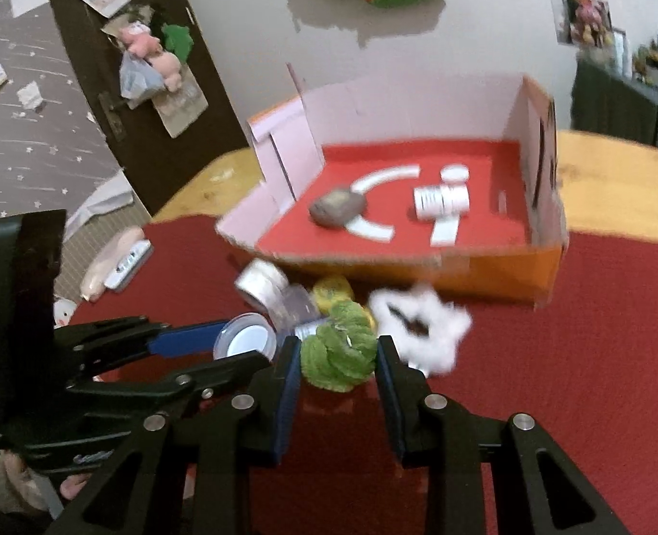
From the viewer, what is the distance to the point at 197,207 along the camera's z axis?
0.470 metres

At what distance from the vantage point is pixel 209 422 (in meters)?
0.066

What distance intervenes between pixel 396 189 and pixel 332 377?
9.65 inches

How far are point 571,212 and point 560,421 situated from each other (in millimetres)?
202

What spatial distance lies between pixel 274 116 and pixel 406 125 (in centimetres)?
15.4

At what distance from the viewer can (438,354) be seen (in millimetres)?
146

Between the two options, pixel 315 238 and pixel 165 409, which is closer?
pixel 165 409

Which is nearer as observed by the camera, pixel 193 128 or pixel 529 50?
pixel 529 50

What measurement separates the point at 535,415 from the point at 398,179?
0.892 feet

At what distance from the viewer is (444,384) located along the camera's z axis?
0.500ft

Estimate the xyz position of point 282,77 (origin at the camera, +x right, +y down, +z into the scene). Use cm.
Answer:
(-25.1, -100.8, 133.1)

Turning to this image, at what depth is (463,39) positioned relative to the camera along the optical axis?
2.826 feet

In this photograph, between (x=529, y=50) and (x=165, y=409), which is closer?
(x=165, y=409)

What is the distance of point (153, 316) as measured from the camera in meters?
0.286

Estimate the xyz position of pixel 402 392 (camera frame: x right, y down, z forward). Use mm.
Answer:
(22, 38, 82)

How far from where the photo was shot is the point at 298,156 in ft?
1.164

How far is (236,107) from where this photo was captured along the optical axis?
1.584m

